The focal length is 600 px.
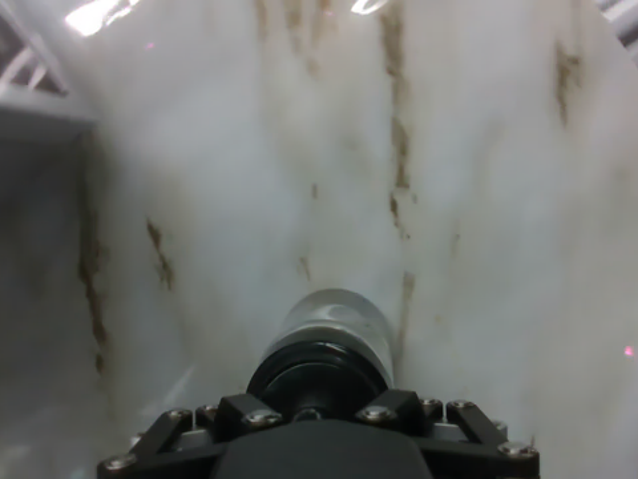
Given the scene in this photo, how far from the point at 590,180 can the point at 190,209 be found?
230 mm

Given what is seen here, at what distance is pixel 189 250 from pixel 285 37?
0.136 m

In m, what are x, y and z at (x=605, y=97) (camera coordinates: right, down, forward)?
(0.157, -0.078, 0.328)

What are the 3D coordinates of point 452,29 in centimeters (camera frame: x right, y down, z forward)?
(7.4, -11.6, 33.2)

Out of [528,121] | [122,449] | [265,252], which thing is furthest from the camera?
[122,449]

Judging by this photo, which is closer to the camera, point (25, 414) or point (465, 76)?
point (465, 76)

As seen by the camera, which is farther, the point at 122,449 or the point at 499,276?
the point at 122,449

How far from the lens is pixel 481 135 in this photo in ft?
1.104

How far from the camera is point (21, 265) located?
0.374 metres

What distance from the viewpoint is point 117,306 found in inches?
14.60

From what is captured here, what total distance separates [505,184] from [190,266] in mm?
191

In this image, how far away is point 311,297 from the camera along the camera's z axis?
35.3 centimetres

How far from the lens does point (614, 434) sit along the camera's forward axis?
34.8 centimetres

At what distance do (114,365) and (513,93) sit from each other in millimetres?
286

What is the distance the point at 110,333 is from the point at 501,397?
0.238m

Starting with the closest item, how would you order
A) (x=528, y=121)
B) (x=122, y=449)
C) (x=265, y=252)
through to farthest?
(x=528, y=121), (x=265, y=252), (x=122, y=449)

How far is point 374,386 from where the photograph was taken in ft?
0.816

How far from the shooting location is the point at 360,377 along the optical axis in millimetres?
249

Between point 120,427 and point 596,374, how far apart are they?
11.33 inches

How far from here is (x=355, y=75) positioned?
340mm

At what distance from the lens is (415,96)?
0.338 meters

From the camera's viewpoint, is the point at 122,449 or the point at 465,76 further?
the point at 122,449

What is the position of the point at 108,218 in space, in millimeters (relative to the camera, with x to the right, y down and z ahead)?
(-127, -12, 365)
